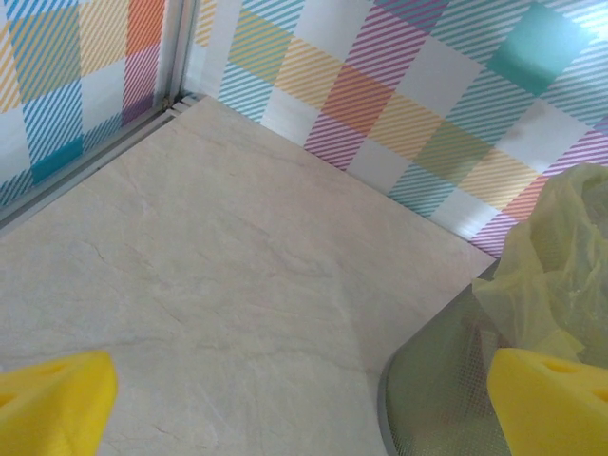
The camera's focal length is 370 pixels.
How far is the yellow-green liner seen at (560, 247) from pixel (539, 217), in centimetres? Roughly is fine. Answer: 5
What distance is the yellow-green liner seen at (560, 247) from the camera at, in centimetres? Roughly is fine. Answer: 23
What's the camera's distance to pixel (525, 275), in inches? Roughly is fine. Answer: 9
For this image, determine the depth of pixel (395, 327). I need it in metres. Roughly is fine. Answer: 0.48
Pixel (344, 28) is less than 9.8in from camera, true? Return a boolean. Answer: false
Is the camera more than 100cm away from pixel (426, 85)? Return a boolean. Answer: false
